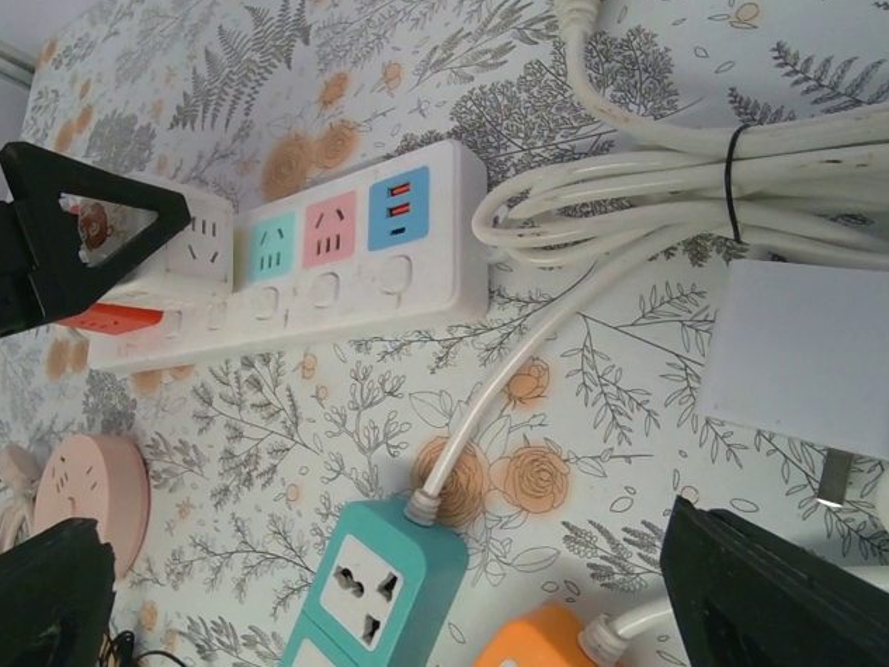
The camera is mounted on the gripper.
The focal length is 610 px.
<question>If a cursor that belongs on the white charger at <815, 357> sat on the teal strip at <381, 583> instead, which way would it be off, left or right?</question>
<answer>left</answer>
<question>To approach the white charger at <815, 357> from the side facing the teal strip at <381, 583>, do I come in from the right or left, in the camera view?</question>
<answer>left</answer>
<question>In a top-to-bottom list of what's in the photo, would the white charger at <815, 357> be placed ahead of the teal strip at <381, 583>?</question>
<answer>yes</answer>
